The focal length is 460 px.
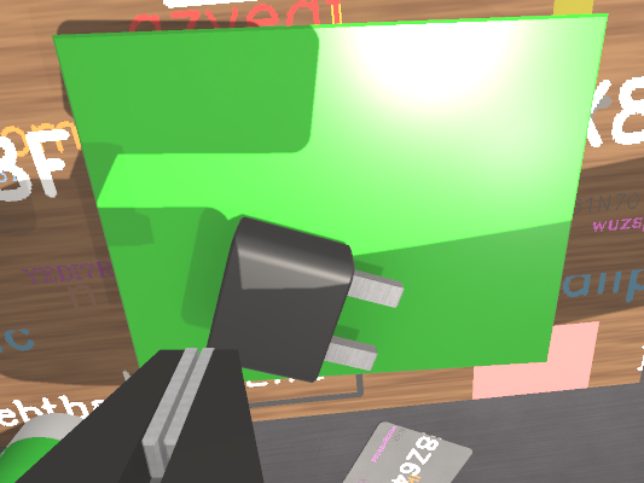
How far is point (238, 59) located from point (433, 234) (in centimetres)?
6.9

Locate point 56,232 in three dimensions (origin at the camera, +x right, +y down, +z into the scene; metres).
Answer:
(-0.103, -0.003, 0.183)

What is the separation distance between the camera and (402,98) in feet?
0.383

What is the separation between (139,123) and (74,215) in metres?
0.082

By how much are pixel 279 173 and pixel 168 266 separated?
4.2cm

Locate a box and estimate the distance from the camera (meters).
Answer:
(349, 164), 0.123 meters

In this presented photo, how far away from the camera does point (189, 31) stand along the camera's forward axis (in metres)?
0.111

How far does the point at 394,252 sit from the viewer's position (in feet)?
0.434

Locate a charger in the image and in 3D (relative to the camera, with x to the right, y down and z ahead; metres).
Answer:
[291,301], at (-0.007, 0.015, 0.115)

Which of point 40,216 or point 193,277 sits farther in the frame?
point 40,216

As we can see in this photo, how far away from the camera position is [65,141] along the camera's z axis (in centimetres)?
17.1

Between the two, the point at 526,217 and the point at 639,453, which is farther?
the point at 639,453

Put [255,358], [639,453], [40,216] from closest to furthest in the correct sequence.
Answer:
[255,358]
[40,216]
[639,453]

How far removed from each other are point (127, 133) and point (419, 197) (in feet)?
0.255

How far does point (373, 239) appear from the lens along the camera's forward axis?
5.14 inches

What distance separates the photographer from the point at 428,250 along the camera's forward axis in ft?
0.433

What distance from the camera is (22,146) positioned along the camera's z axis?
17.1 cm

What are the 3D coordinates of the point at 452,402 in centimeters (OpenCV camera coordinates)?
(6.4, 7.9, 21.9)

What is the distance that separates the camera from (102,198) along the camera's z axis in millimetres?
125
